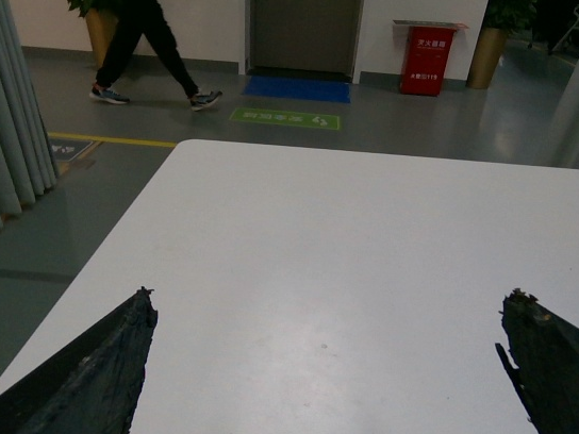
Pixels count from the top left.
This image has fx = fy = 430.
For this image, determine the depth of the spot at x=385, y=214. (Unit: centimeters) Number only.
56.5
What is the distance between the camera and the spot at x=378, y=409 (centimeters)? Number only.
30.4
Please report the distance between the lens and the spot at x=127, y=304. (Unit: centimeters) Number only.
9.1
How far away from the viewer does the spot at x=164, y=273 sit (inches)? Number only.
17.0
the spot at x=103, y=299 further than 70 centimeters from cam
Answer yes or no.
No
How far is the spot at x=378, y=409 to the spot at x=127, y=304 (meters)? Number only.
0.264
